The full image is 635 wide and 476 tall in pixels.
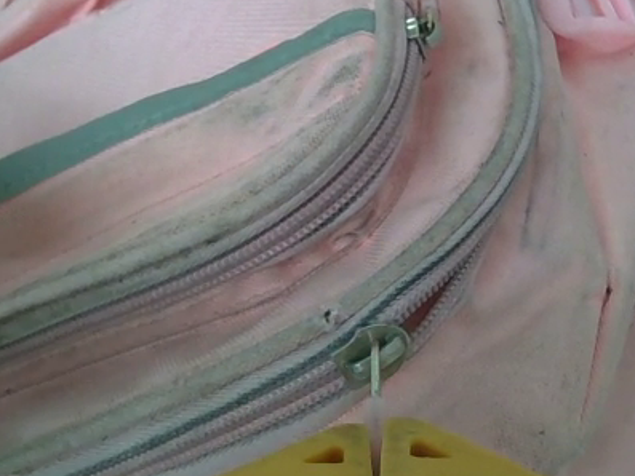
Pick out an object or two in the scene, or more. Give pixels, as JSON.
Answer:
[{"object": "zip slider", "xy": [378, 358]}]

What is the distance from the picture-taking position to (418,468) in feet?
0.249

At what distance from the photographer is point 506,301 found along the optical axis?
5.56 inches

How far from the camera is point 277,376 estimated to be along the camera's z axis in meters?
0.132

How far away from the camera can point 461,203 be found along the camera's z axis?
0.135 meters

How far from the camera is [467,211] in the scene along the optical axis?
0.134 m

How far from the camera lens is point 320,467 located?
0.253 ft
